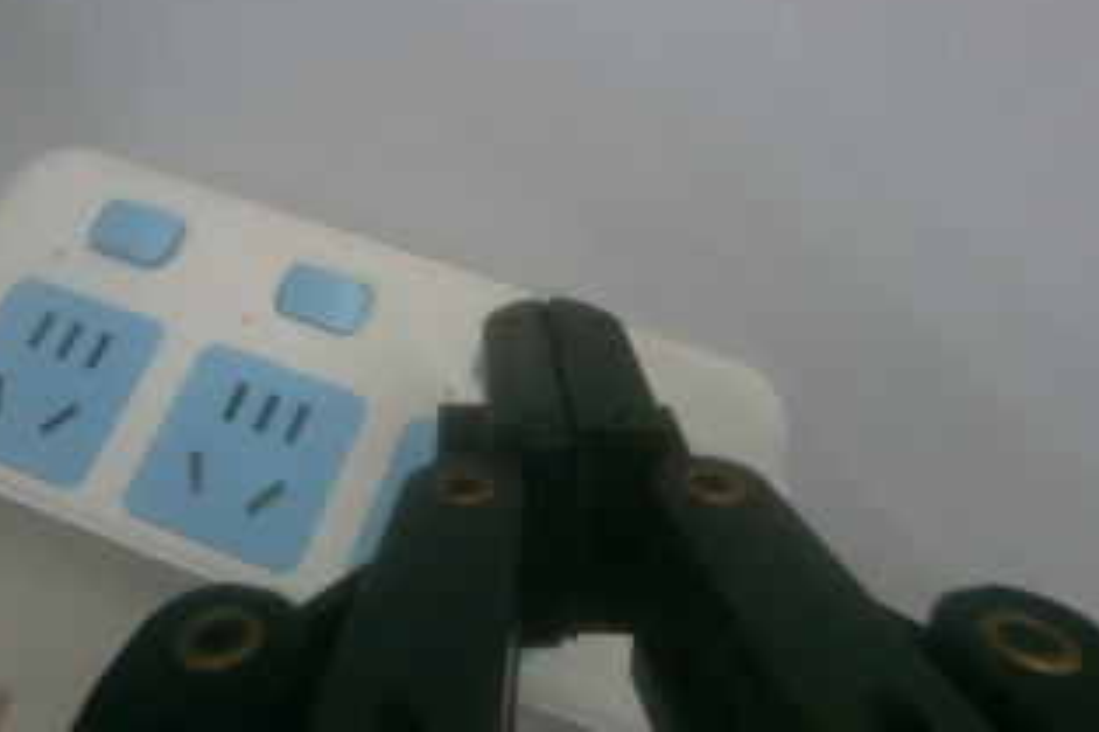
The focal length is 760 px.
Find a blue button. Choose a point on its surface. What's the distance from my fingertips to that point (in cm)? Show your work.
Where the fingertips would meet: pixel (538, 355), depth ≈ 11.2 cm
Blue button: pixel (138, 232), depth ≈ 15.4 cm
Ahead = object depth - fingertip depth = 15.4 - 11.2 = 4.2 cm
Right of the fingertips ≈ -7.8 cm
Down from the fingertips ≈ -2.2 cm
Straight-line distance = √(ahead² + right² + down²) = √(4.2² + (-7.8)² + (-2.2)²) = 9.1 cm
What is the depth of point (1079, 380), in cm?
18.0
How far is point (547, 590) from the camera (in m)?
0.081
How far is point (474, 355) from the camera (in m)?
0.147
